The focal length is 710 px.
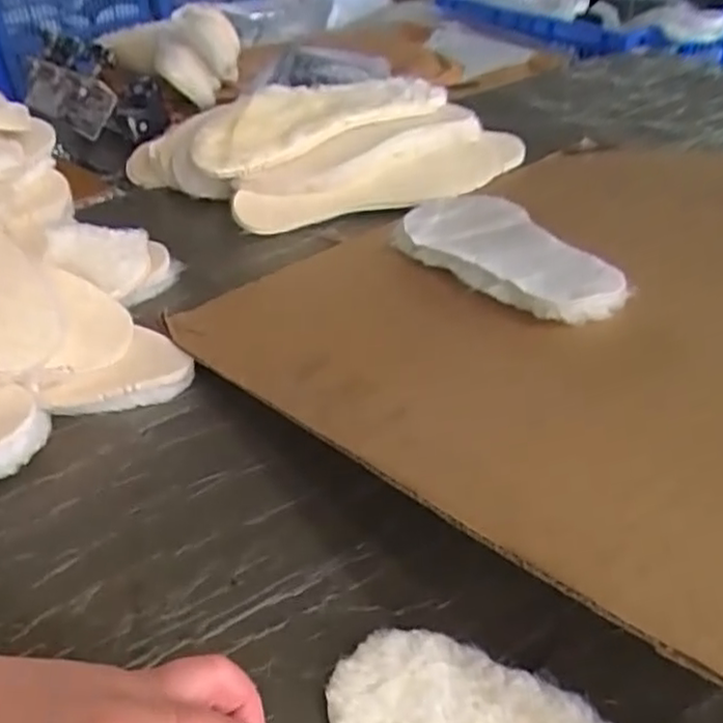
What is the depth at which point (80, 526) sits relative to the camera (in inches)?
16.61

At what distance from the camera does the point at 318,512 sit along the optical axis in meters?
0.43

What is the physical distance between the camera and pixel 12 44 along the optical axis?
2226 millimetres

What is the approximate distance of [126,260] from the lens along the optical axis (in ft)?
2.00

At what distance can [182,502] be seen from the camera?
437 millimetres

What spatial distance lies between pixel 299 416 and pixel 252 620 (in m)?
0.12

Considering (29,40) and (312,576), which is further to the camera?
(29,40)

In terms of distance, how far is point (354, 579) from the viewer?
1.286 ft

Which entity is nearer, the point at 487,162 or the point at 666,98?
the point at 487,162

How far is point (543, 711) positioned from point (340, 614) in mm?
111

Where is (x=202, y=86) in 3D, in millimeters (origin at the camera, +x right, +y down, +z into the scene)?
(-179, -308, 814)

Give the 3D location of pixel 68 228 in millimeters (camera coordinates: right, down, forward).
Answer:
(-248, -112, 599)

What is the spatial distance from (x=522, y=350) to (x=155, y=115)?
612 millimetres

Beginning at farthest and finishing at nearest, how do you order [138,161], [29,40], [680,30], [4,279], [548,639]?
[29,40] > [680,30] > [138,161] > [4,279] > [548,639]

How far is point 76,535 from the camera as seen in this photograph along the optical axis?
415mm

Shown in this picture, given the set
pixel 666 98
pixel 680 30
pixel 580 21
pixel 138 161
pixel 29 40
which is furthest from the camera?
pixel 29 40

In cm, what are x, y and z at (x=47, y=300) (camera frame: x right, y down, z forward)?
(-22.1, -4.3, 49.4)

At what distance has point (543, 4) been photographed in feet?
4.35

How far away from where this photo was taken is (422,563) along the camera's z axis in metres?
0.40

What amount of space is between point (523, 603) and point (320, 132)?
534 mm

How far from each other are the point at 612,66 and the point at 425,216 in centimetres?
60.2

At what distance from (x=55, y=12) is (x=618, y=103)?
6.958ft

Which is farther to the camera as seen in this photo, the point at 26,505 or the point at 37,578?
the point at 26,505
